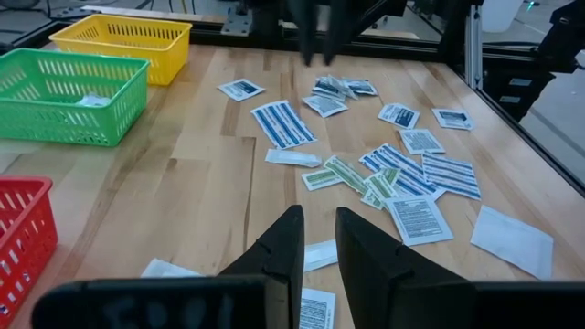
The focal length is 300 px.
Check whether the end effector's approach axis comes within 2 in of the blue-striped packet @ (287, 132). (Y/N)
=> Y
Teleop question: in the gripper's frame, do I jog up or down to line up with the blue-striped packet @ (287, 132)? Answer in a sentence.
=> Go down.
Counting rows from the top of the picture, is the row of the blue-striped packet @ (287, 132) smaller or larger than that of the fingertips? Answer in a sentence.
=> The row number is smaller for the blue-striped packet @ (287, 132).
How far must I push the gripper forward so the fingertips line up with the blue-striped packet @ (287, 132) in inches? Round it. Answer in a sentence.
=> It's 10 in.
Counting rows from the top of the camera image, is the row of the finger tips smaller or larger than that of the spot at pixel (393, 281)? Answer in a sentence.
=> The row number is smaller for the finger tips.
